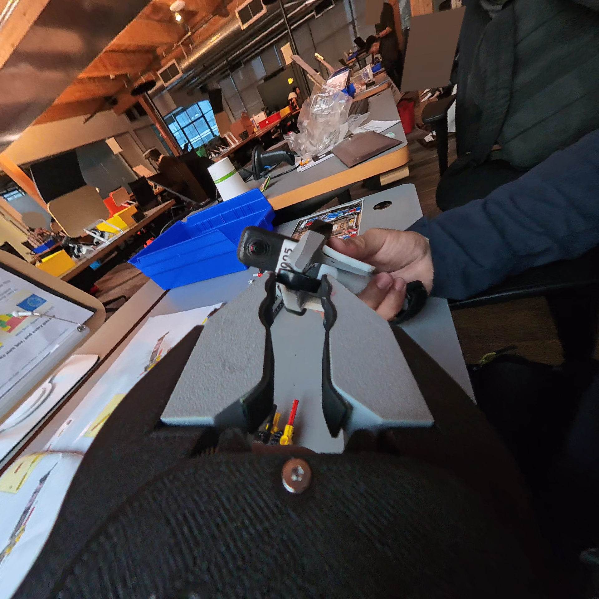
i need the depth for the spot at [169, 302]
approx. 22 inches
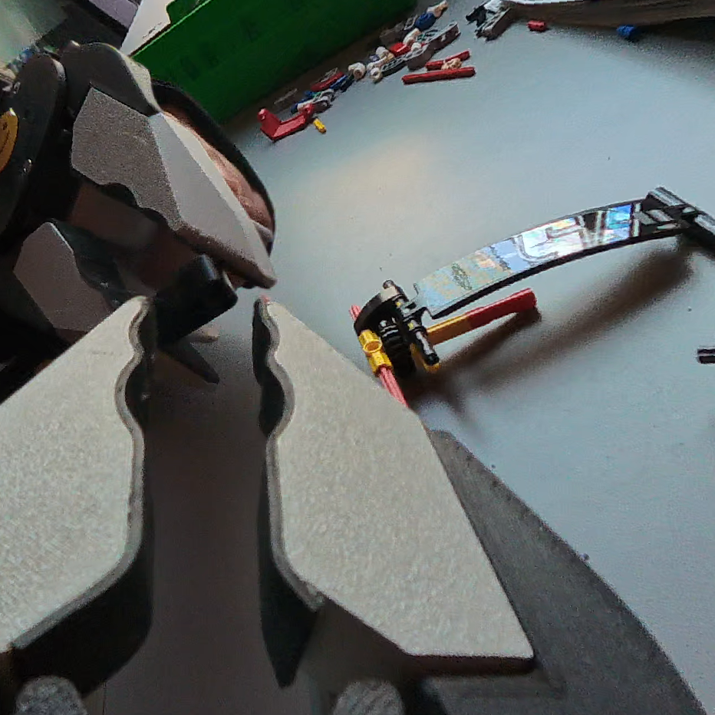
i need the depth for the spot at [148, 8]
approx. 46 inches
